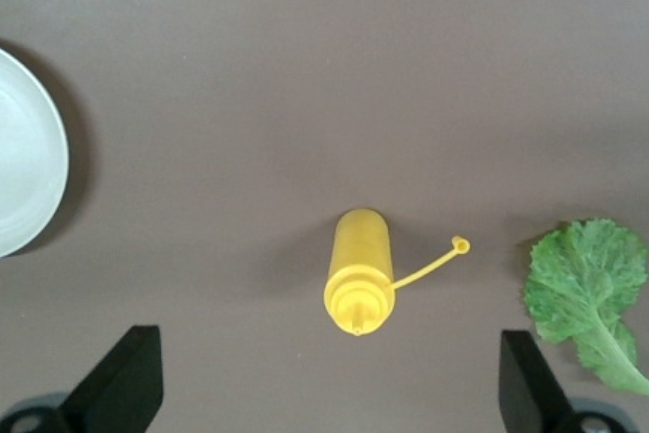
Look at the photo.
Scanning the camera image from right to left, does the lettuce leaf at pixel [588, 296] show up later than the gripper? no
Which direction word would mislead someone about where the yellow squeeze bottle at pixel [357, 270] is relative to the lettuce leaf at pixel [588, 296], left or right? right
